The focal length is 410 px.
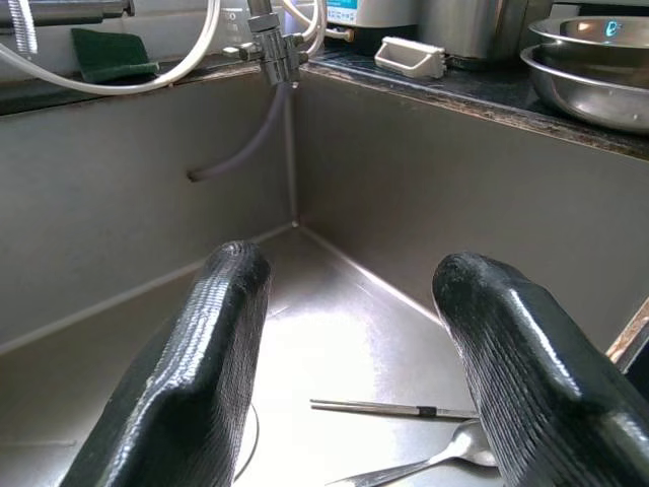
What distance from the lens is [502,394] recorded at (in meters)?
0.070

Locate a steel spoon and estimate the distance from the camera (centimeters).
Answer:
[437, 459], 33.5 centimeters

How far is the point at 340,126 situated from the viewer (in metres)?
0.451

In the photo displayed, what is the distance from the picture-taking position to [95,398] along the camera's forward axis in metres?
0.382

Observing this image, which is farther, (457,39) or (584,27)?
(457,39)

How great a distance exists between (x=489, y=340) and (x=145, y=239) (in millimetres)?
460

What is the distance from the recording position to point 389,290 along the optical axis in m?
0.492

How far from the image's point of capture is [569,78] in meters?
0.260

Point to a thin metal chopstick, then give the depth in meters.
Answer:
[390,408], 0.372 meters

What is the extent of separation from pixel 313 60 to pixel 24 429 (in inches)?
18.06

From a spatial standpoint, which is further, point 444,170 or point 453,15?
point 453,15

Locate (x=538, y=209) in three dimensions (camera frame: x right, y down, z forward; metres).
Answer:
(0.165, -0.026, 0.316)

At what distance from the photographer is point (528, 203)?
320mm

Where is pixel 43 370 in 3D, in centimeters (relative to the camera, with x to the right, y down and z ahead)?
(-28.4, 12.8, 40.3)

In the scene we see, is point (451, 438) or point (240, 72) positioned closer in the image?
point (451, 438)

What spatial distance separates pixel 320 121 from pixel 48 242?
31.2cm

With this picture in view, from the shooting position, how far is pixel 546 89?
0.931 feet

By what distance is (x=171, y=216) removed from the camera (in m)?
0.475

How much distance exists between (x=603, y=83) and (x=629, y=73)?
0.109 feet
